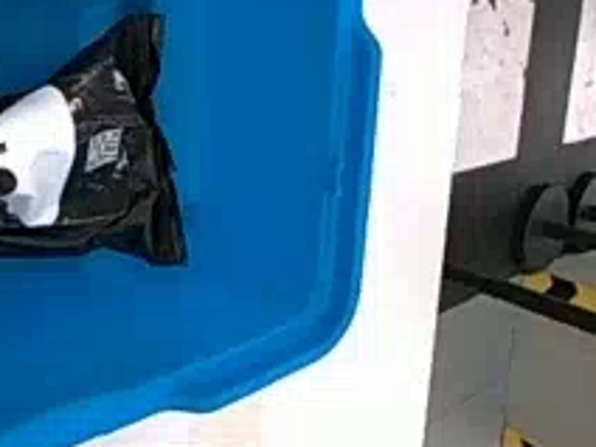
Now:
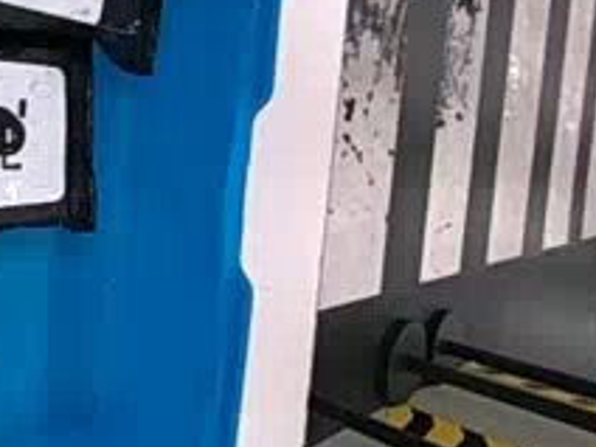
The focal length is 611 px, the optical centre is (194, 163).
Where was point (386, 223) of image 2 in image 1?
[524, 78]
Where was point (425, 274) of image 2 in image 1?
[570, 134]
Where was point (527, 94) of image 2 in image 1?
out of view
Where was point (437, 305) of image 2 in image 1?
[583, 167]
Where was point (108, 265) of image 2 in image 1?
[194, 51]
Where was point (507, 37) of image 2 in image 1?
out of view
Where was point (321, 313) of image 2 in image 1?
[454, 176]
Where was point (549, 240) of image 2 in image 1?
out of view
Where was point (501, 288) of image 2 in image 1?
out of view
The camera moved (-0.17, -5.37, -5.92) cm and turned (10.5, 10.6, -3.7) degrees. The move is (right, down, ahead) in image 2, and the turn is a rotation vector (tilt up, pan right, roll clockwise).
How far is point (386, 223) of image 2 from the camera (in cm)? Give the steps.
In image 1: (524, 78)
Lens distortion: small
With the camera's turn undone = (524, 78) rotated by (-10.5, -10.6, 3.7) degrees = (389, 209)
Disparity in y = 209 - 223 = -14 px
Pixels from centre = 209 - 163 = 46 px
Depth = (focal length · move down - pixels from centre · move ahead) / disparity = (611 · (-5.37) - 46 · (-5.92)) / (-14) = (-3281.07 - (-272.32)) / (-14) = -3008.75 / (-14) = 214.9 cm
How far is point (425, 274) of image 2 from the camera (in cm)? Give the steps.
In image 1: (570, 134)
Lens distortion: small
With the camera's turn undone = (570, 134) rotated by (-10.5, -10.6, 3.7) degrees = (429, 263)
Disparity in y = 263 - 274 = -11 px
Pixels from centre = 263 - 163 = 100 px
Depth = (focal length · move down - pixels from centre · move ahead) / disparity = (611 · (-5.37) - 100 · (-5.92)) / (-11) = (-3281.07 - (-592)) / (-11) = -2689.07 / (-11) = 244.5 cm
